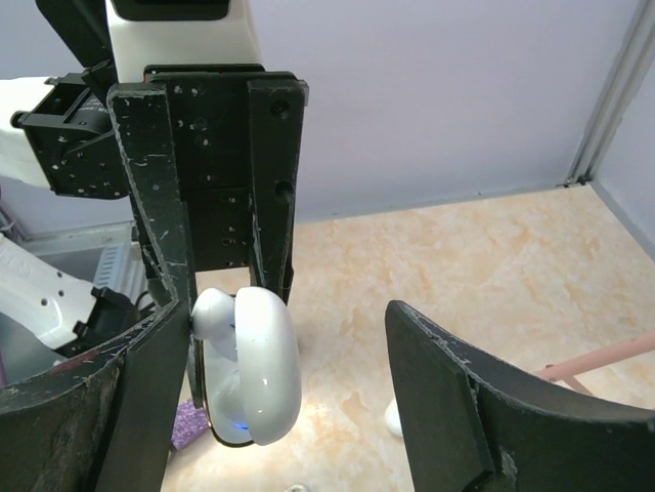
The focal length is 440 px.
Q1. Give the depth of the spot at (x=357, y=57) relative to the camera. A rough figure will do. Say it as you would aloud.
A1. Twenty-four inches

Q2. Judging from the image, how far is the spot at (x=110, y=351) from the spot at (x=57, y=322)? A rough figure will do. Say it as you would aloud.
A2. Sixteen inches

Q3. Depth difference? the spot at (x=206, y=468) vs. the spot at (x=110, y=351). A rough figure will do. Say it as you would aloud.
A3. Sixteen inches

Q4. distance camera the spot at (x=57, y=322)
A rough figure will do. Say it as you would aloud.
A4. Seventeen inches

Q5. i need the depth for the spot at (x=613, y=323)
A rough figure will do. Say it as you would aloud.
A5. Twenty-three inches

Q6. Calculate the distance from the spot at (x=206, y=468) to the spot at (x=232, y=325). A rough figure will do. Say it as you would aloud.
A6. Seventeen inches

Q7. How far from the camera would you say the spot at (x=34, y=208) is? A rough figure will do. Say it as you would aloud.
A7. Twenty-nine inches

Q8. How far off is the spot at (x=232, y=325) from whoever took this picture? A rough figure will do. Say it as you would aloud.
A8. Six inches

